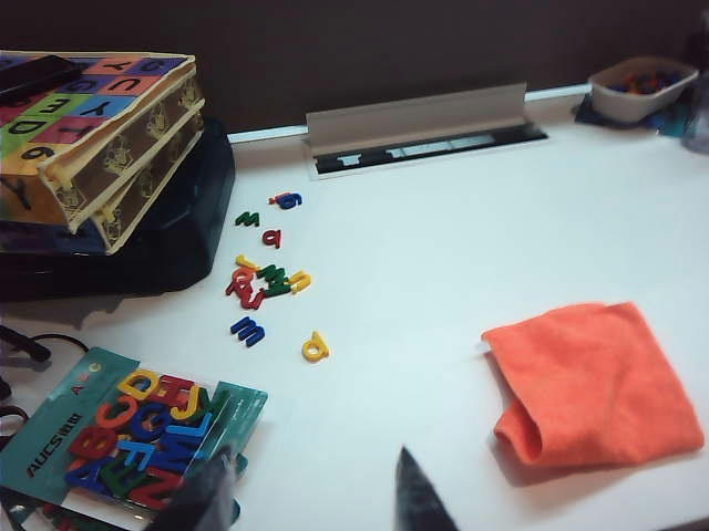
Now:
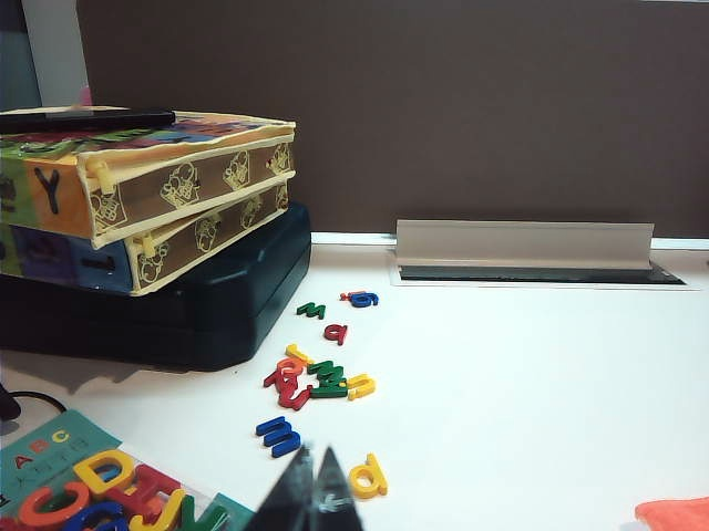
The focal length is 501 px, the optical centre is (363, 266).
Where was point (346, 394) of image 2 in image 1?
[289, 290]
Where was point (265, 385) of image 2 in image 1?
[227, 294]
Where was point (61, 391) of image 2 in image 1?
[69, 328]
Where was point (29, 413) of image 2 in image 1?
[57, 352]
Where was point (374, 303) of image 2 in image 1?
[299, 202]
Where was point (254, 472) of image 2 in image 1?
[237, 360]
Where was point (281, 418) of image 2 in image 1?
[247, 318]
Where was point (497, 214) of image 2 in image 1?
[394, 92]
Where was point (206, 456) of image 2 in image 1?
[200, 355]
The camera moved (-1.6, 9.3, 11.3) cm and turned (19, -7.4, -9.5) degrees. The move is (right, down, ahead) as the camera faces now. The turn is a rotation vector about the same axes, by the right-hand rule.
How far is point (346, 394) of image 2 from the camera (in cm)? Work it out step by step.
Same point in image 1: (289, 290)
Lens distortion: small
Corrected for the turn = (289, 290) rotated by (-19, 7.4, 9.5) degrees = (334, 456)
Parallax in y = 456 - 394 = 62 px
Pixels from centre = 456 - 266 = 190 px
Depth = (focal length × move down - pixels from centre × move ahead) / parallax = (501 × 9.3 - 190 × 11.3) / 62 = (4659.3 - 2147) / 62 = 2512.3 / 62 = 40.5 cm
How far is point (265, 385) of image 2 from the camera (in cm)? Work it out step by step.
Same point in image 1: (227, 294)
Lens distortion: small
Corrected for the turn = (227, 294) rotated by (-19, 7.4, 9.5) degrees = (271, 447)
Parallax in y = 447 - 385 = 62 px
Pixels from centre = 447 - 266 = 181 px
Depth = (focal length × move down - pixels from centre × move ahead) / parallax = (501 × 9.3 - 181 × 11.3) / 62 = (4659.3 - 2045.3) / 62 = 2614 / 62 = 42.2 cm
